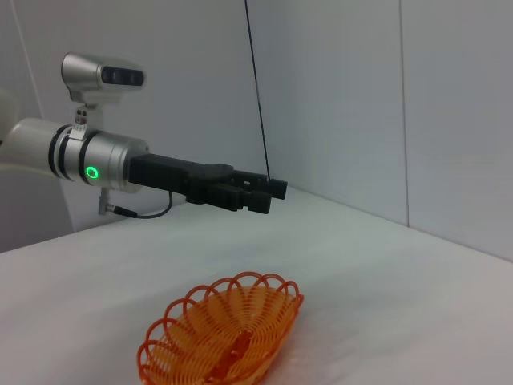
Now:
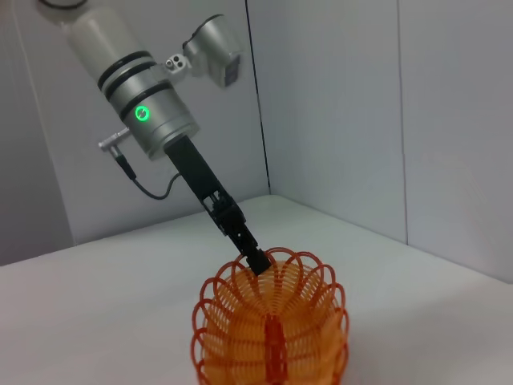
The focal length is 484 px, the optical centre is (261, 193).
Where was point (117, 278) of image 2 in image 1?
[118, 264]
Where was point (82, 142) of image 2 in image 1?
hidden
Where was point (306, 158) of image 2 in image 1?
[305, 144]
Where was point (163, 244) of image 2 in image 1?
[163, 230]
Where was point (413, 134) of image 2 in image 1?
[413, 115]
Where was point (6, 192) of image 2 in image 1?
[2, 182]
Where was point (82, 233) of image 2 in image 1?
[80, 221]
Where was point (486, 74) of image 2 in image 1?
[487, 53]
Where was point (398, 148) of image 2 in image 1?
[399, 131]
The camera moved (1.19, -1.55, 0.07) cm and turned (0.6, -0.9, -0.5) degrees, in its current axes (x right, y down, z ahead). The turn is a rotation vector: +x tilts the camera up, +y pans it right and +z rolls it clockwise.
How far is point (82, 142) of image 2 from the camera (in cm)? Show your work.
Same point in image 1: hidden, so can't triangulate
Estimated depth ~ 85.7 cm
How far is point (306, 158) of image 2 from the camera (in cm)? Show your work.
Same point in image 1: (305, 144)
Lens distortion: small
With the camera's turn undone = (305, 144) rotated by (-0.6, 0.9, 0.5) degrees = (313, 149)
Shift in y = 149 - 158 = -9 px, too small to triangulate
Estimated depth ~ 87.7 cm
